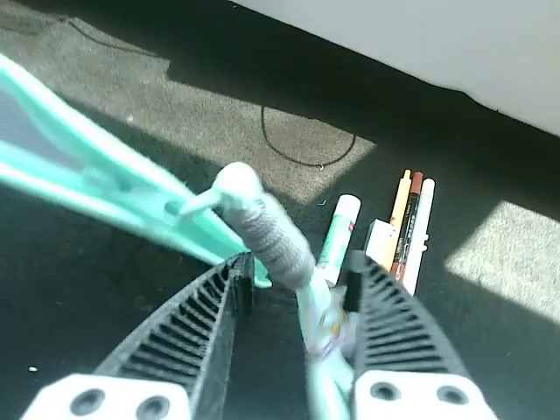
Tell me the distance from the viewpoint to the eraser at (379, 244). Report lengths in centimeters. Just the number. -> 36.1
Tell me the distance from the viewpoint to the glue stick at (337, 231). Report lengths in centimeters. Just the number. -> 36.5
Tell me the distance from the viewpoint to point (371, 62). Report lengths in centimeters. Just the number. -> 47.8
Tell me the distance from the viewpoint to point (367, 180). Report lengths in centimeters. Just the number. -> 40.1
